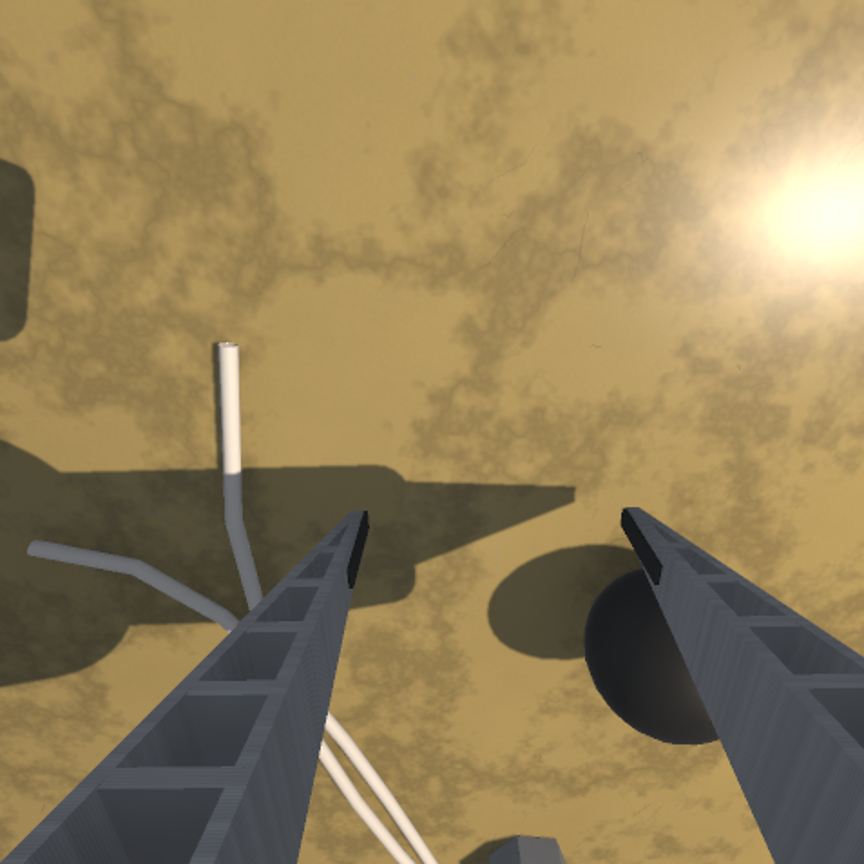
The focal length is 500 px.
What's the fingertip-to-target distance if the target is the ball? No need to be exact.
2in
Which is closer to the gripper's jaws: point column 129, row 212, or point column 234, row 268?
Point column 234, row 268
